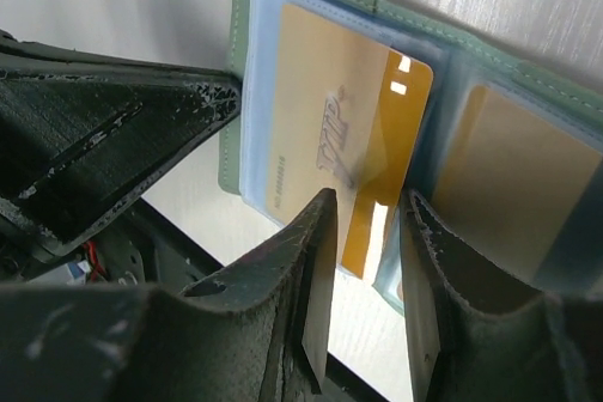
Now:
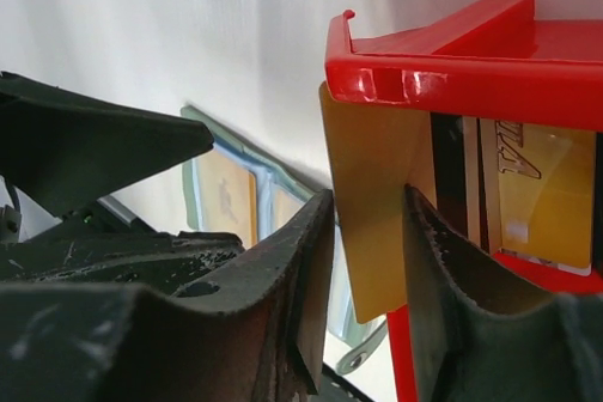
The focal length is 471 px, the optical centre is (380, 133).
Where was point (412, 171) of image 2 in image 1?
moved
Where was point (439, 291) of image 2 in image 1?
on the gripper
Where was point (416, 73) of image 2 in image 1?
moved
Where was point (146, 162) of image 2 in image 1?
moved
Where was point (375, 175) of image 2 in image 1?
moved
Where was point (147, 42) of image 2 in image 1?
out of view
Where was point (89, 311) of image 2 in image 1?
on the gripper
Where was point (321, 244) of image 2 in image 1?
on the gripper
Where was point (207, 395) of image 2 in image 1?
on the gripper
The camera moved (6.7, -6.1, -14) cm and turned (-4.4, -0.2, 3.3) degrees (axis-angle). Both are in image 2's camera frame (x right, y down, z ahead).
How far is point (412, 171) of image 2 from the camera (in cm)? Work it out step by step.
Same point in image 1: it moved, so can't triangulate
Depth by eye ~ 14.2 cm
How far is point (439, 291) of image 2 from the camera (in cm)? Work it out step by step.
Same point in image 1: it moves with the camera, so can't triangulate
Depth by eye ~ 7.3 cm
